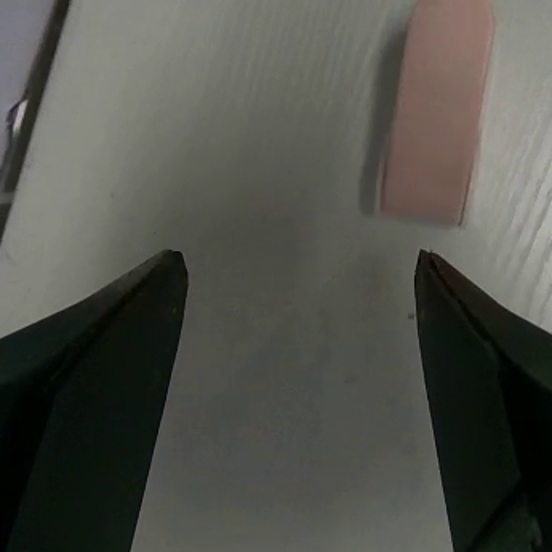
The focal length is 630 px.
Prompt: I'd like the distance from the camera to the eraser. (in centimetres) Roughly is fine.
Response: Approximately 16 cm.

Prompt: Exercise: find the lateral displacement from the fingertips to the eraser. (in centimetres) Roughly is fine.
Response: Roughly 4 cm right for the eraser.

